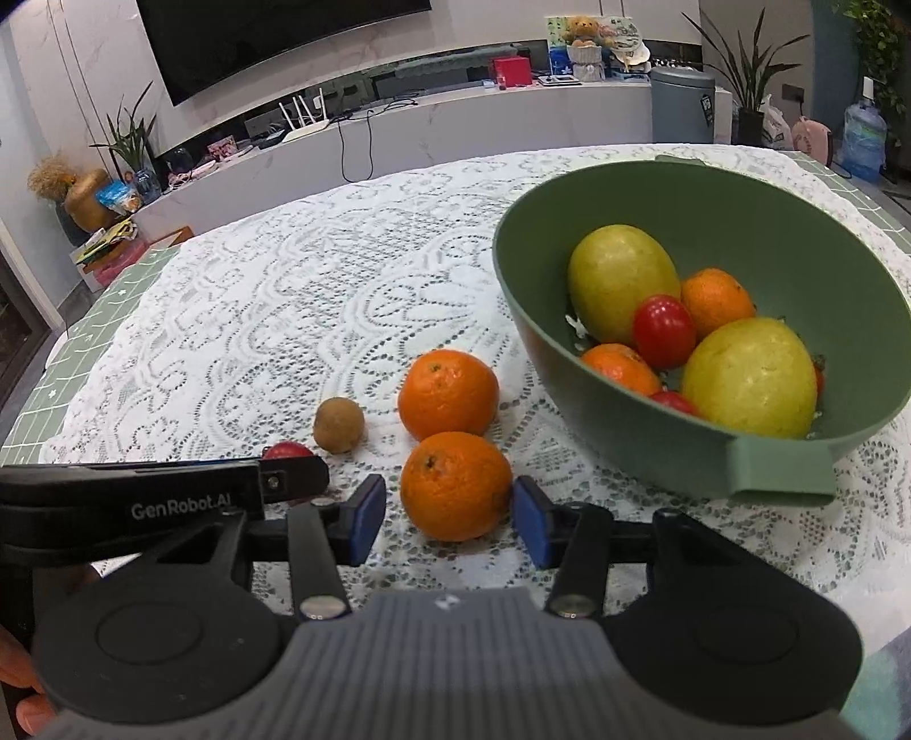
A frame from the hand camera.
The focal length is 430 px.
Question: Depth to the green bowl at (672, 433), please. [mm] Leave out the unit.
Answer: 102

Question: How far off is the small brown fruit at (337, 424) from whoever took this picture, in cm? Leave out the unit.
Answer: 20.1

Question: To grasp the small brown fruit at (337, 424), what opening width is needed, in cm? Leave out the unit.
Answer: 2.6

